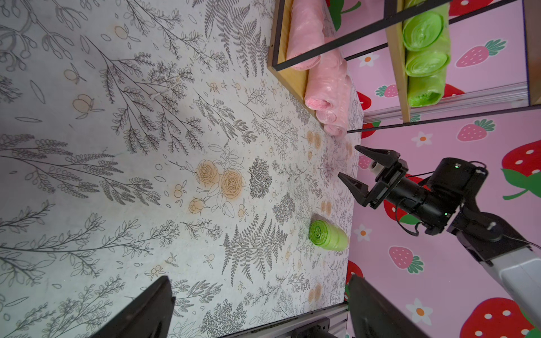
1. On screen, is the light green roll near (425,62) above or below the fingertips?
Above.
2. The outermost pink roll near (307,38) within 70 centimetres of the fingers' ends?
Yes.
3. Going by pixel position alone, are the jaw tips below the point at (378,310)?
No.
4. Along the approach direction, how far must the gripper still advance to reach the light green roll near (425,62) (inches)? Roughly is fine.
10
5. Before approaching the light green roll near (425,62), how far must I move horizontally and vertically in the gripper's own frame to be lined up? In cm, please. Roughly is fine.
24 to the right, 10 up
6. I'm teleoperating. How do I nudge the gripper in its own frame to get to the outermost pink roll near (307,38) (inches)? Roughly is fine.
3 to the right, 5 up, 12 forward
